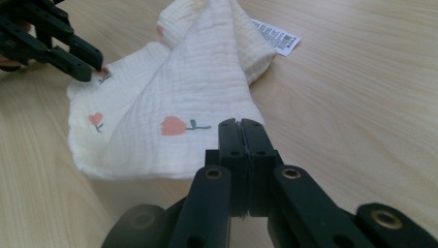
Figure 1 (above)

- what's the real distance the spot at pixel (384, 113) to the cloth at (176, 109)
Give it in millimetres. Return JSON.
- {"answer_mm": 160}
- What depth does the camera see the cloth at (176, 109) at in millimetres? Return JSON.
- {"answer_mm": 184}
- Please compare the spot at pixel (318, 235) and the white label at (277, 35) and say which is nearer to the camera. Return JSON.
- {"answer": "spot at pixel (318, 235)"}
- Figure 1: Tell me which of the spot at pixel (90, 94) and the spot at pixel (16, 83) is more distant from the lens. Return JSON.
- {"answer": "spot at pixel (16, 83)"}
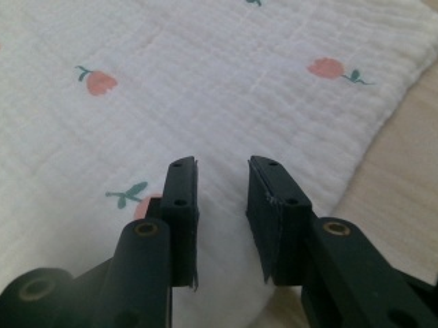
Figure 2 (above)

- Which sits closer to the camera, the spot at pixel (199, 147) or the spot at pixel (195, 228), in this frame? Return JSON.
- {"answer": "spot at pixel (195, 228)"}
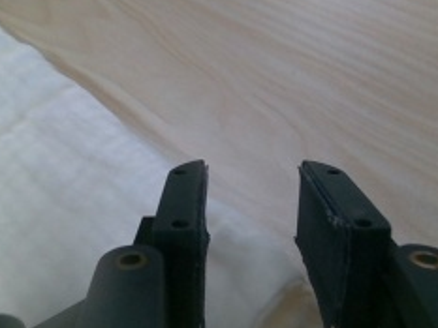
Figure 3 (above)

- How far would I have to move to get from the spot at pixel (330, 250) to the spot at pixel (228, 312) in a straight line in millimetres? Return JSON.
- {"answer_mm": 53}
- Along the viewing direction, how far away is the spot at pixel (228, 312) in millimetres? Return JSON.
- {"answer_mm": 120}
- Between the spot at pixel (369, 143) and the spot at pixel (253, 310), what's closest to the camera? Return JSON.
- {"answer": "spot at pixel (253, 310)"}
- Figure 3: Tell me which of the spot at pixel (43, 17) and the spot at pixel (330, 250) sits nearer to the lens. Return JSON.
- {"answer": "spot at pixel (330, 250)"}
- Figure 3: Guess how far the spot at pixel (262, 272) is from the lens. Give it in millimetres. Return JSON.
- {"answer_mm": 126}
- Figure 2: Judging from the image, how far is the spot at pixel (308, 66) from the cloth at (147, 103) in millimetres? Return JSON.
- {"answer_mm": 77}
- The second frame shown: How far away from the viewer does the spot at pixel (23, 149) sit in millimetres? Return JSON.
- {"answer_mm": 124}
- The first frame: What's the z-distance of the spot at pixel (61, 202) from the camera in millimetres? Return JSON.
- {"answer_mm": 171}
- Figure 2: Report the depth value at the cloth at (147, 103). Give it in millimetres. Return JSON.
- {"answer_mm": 131}
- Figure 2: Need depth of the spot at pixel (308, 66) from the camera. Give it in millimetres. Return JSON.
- {"answer_mm": 142}
